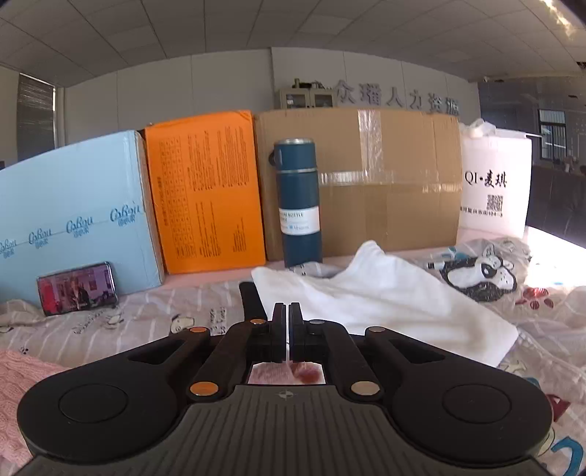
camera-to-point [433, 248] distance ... 0.510 meters.
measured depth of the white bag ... 0.494 meters.
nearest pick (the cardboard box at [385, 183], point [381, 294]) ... Point [381, 294].
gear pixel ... Not in view.
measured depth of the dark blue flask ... 0.408 meters.
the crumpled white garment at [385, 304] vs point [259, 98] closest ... The crumpled white garment at [385, 304].
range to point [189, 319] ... 0.306 meters.
